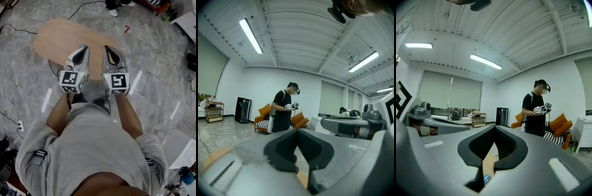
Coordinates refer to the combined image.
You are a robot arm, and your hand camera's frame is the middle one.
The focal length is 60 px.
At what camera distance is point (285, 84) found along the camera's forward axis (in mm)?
2373

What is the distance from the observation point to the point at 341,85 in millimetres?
2588

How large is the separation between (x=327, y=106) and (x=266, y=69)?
3343mm

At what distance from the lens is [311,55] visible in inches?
67.36

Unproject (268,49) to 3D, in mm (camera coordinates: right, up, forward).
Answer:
(-842, 1523, 1399)

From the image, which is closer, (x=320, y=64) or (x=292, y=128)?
(x=292, y=128)

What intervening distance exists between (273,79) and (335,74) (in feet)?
9.230

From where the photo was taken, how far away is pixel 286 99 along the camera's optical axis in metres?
1.051

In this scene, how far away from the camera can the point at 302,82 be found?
242.8cm

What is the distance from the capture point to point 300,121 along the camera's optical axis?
1830mm

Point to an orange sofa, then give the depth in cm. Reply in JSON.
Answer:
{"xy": [300, 119], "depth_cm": 194.3}

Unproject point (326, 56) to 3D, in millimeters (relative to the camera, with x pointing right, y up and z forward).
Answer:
(1007, 1398, 1600)

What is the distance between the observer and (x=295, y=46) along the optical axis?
145.2 centimetres

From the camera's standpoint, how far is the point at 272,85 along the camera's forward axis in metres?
2.332

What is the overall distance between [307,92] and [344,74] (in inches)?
79.24

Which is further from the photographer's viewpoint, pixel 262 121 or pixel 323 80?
pixel 323 80

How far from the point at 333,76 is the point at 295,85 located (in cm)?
228.2

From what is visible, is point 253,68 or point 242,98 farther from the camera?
point 253,68
